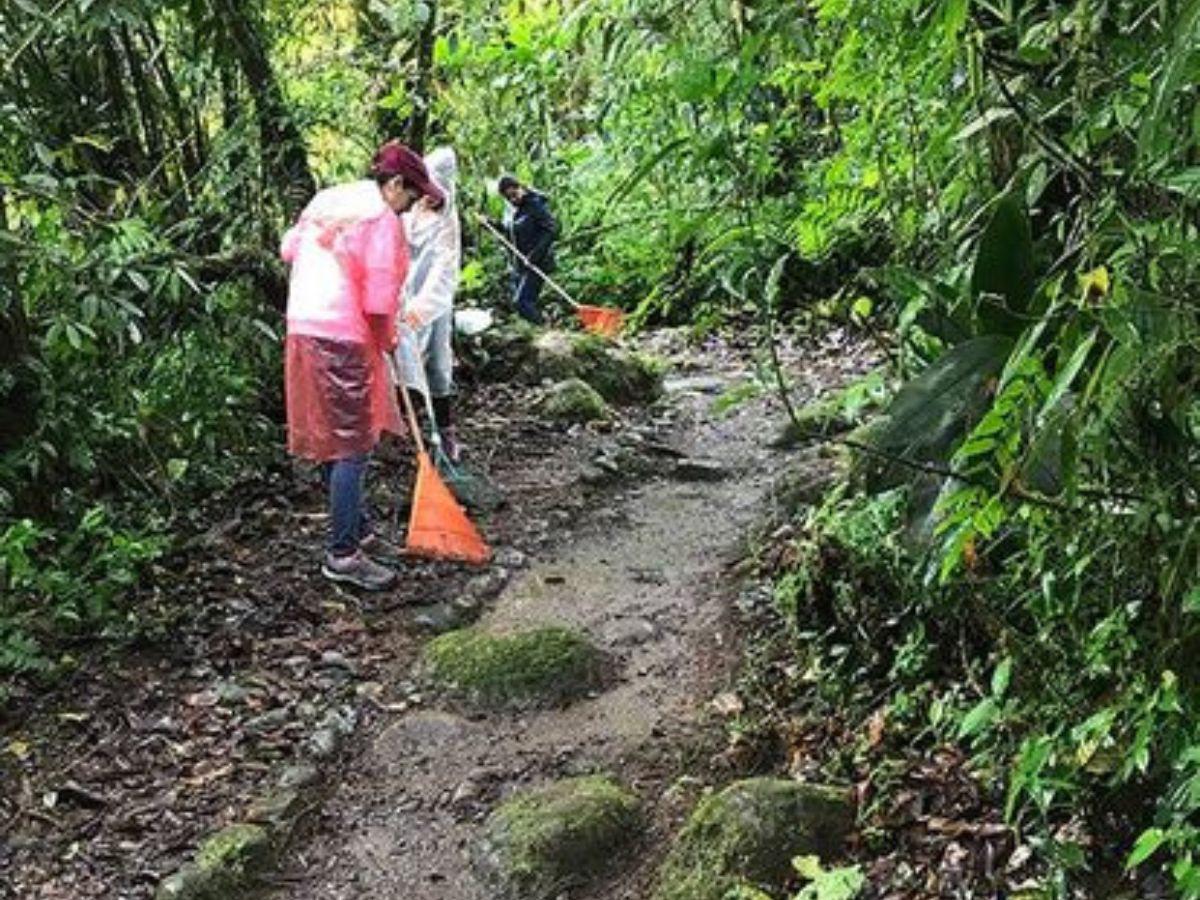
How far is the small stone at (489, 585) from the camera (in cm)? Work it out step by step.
Opposite edges: (465, 594), (508, 570)
True span ≈ 19.6 cm
Span in the image = sqrt((508 - 465)^2 + (594 - 570)^2) = 49 px
Focal length ≈ 1440 px
Depth = focal length * true span / span in the image = 1440 * 19.6 / 49 = 576.0 cm
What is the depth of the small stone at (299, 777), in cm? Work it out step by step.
Opposite edges: (278, 785), (317, 767)
True span ≈ 12.9 cm
Span in the image = sqrt((317 - 278)^2 + (785 - 767)^2) = 43 px
Depth = focal length * true span / span in the image = 1440 * 12.9 / 43 = 432.0 cm
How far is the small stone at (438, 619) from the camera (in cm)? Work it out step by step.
Opposite edges: (414, 625), (461, 610)
True span ≈ 18.3 cm
Span in the image = sqrt((461 - 414)^2 + (625 - 610)^2) = 49 px
Depth = focal length * true span / span in the image = 1440 * 18.3 / 49 = 537.8 cm
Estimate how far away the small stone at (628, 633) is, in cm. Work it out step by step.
Opposite edges: (604, 637), (656, 628)
True span ≈ 19.3 cm
Span in the image = sqrt((656 - 604)^2 + (637 - 628)^2) = 53 px
Depth = focal length * true span / span in the image = 1440 * 19.3 / 53 = 524.4 cm
